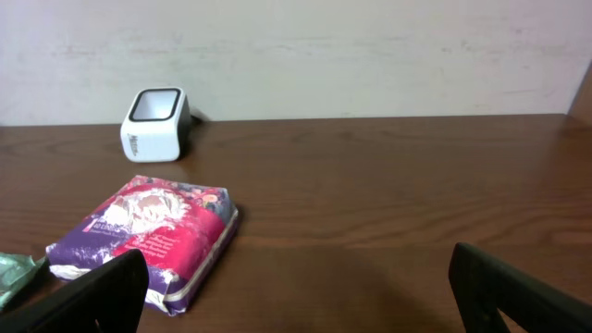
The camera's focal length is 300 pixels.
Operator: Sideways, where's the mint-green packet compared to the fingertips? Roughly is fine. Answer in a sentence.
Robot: The side offset from the fingertips to the mint-green packet works out to 0.24 meters left.
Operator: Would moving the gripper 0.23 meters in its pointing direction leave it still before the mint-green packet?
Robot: No.
